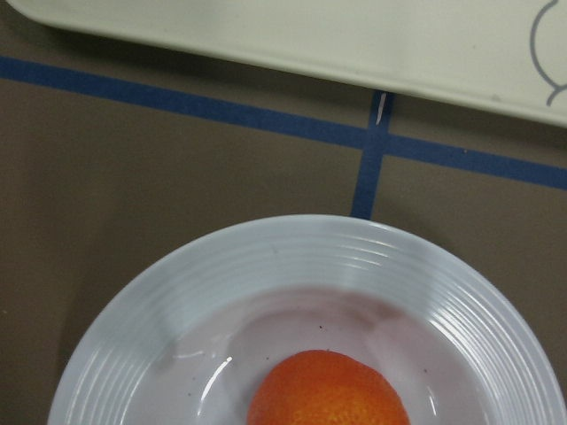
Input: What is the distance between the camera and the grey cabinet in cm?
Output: No grey cabinet in this image.
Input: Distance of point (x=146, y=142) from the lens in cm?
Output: 19.5 cm.
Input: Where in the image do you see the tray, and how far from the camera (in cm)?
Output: (x=355, y=34), 19.3 cm
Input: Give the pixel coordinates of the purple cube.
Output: No purple cube in view.
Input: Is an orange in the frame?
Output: Yes.
